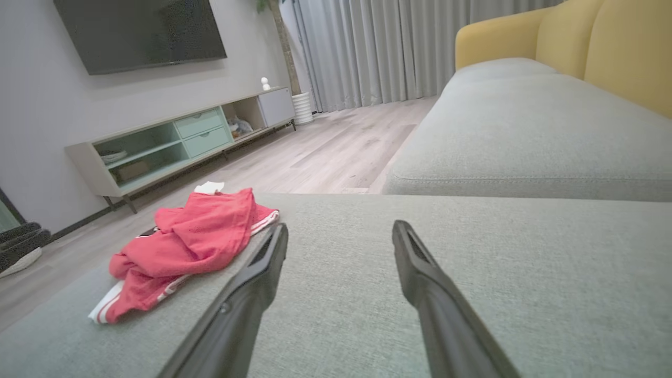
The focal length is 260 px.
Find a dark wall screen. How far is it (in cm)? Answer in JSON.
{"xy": [142, 31], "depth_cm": 187.7}
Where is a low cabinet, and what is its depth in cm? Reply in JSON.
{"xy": [173, 141], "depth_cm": 196.3}
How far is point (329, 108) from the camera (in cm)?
397.9
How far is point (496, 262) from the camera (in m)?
0.208
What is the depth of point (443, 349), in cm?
6.0
